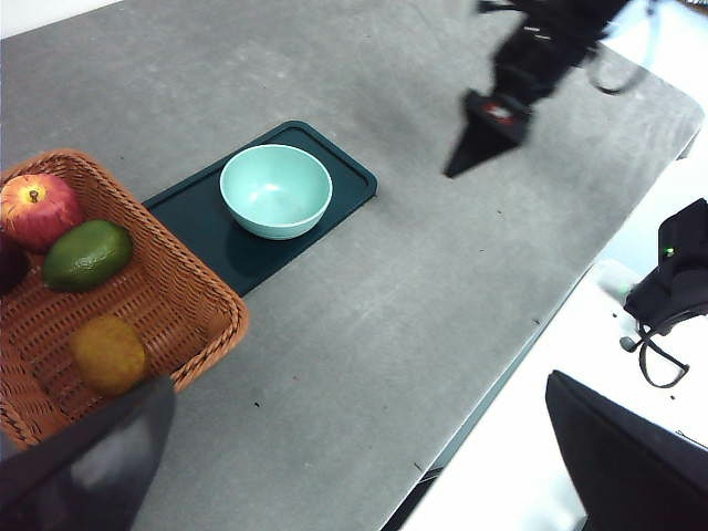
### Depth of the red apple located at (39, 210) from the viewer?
45.9cm

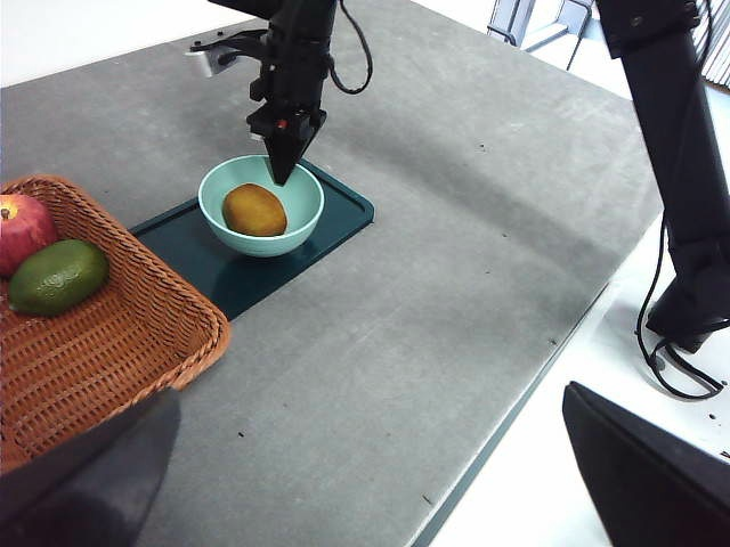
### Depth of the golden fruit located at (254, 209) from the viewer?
53.8cm

